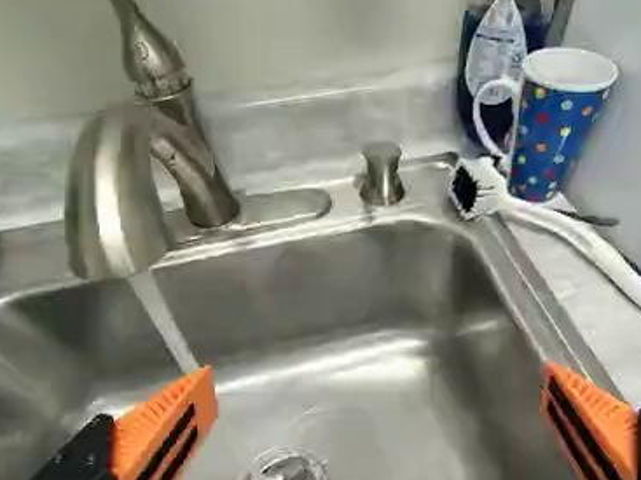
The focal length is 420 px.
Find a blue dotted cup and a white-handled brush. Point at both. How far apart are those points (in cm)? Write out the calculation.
Blue dotted cup: pixel (561, 88), depth ≈ 37.7 cm
White-handled brush: pixel (475, 191), depth ≈ 43.9 cm
Difference across the image ≈ 10.2 cm
Depth difference = 43.9 - 37.7 = 6.2 cm
Total distance = √(difference across the image² + depth difference²) = √(10.2² + 6.2²) = 11.9 cm
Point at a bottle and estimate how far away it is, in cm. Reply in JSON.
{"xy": [507, 16], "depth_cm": 41.2}
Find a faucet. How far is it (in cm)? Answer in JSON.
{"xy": [119, 236], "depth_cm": 20.8}
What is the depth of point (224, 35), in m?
0.433
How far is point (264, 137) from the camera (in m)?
0.501
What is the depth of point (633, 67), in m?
0.384
